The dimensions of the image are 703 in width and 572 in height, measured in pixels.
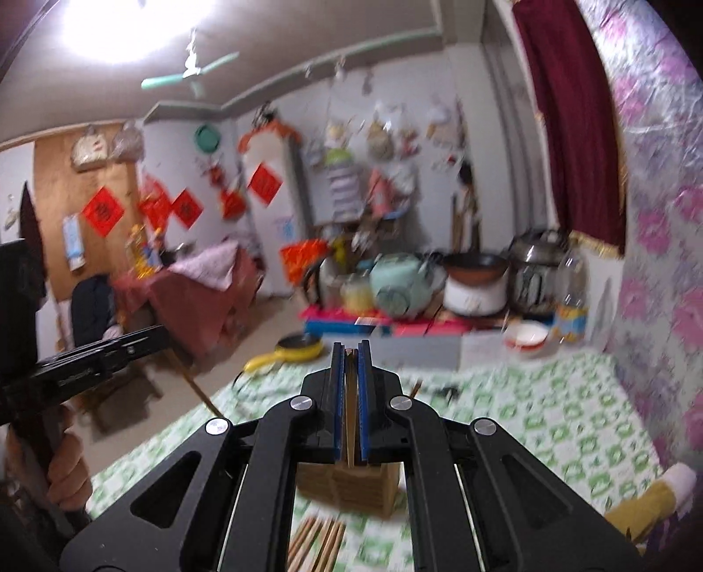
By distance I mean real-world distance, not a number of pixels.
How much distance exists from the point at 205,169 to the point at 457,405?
10.324 feet

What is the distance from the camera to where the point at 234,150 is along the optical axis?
8.937 feet

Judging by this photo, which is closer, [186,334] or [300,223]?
[186,334]

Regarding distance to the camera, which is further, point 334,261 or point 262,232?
point 262,232

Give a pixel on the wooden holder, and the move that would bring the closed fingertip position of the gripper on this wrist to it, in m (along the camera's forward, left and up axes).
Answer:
[347,489], offset (0.136, 0.007, -0.222)

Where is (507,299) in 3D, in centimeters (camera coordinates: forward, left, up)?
(82.5, -53.8, -6.3)

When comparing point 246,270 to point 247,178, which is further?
point 247,178

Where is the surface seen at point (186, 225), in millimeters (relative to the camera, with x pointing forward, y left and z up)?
(2370, 1713, 579)

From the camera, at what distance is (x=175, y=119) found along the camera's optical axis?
78.78 inches

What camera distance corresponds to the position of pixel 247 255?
200.6 cm

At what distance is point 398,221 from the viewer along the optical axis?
2199mm

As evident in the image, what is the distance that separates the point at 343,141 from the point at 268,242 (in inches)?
49.84

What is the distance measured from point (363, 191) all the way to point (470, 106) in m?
1.215

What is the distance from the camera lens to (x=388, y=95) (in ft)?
6.665

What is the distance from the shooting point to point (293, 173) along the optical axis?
240.2 cm

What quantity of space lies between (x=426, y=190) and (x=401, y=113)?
2.464ft

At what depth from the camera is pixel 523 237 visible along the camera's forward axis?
80.6 centimetres

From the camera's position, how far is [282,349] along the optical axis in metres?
0.789
